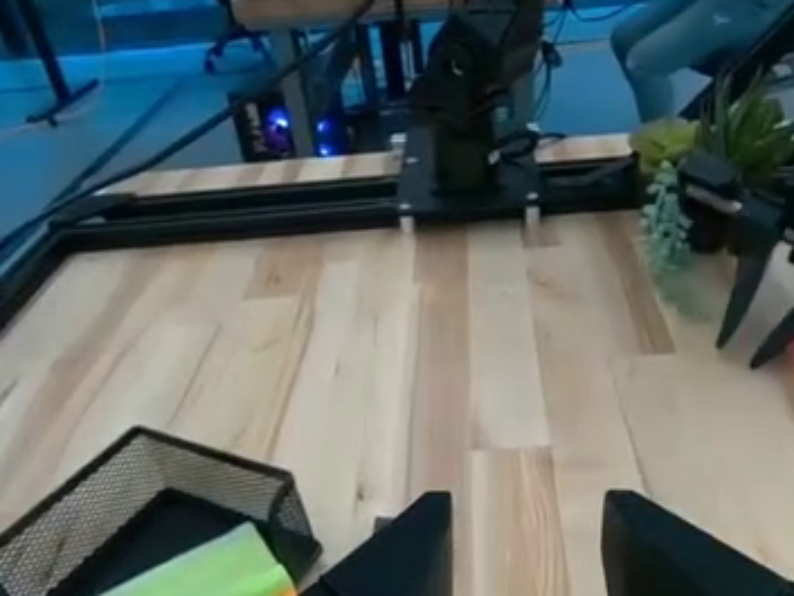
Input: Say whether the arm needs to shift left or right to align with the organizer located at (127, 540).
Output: Left.
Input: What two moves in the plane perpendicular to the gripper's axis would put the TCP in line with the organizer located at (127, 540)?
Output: Left: 18.2 centimetres and down: 13.6 centimetres.
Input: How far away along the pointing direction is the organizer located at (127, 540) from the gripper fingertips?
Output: About 22.4 centimetres.
